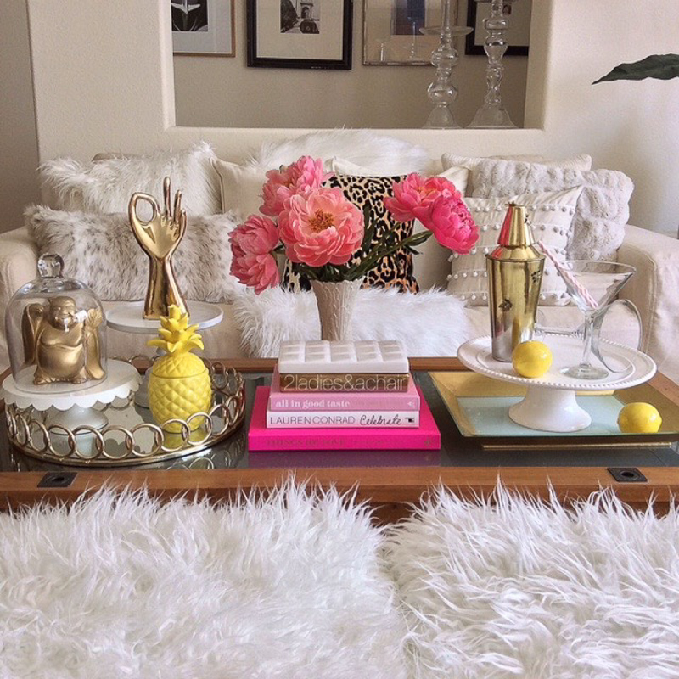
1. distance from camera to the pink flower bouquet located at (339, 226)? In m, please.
Its depth is about 1.857 m.
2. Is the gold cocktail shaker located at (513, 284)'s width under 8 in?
Yes
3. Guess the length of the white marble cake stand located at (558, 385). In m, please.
close to 0.316 m
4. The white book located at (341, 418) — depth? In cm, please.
Looks like 190.5 cm.
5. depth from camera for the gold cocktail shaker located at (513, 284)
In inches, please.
It's about 79.1 in away.
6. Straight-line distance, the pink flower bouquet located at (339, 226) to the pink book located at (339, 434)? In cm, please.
33.2 cm
